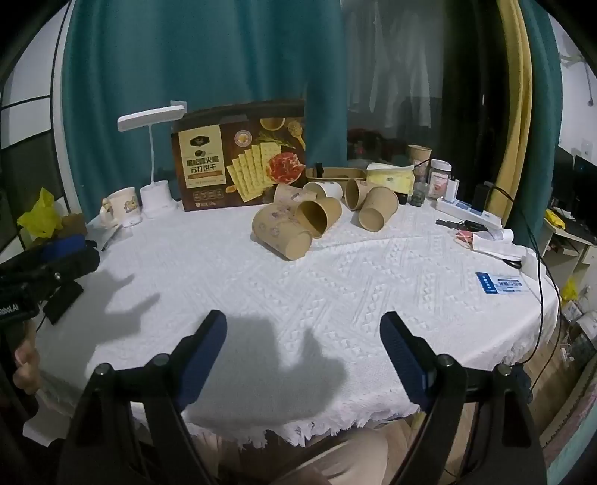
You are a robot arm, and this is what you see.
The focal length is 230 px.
Query: If a push sent the white desk lamp sliding away from the brown paper cup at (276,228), which direction would it head from the camera's viewpoint, right or left?
Result: Left
Query: If columns are counted from the image's left edge, is the white desk lamp's column number minus the brown paper cup's positive or negative?
Result: Negative
Query: For which would a laser rangefinder at the camera measure a shorter light flight time: the white desk lamp or the brown paper cup?
Result: The brown paper cup
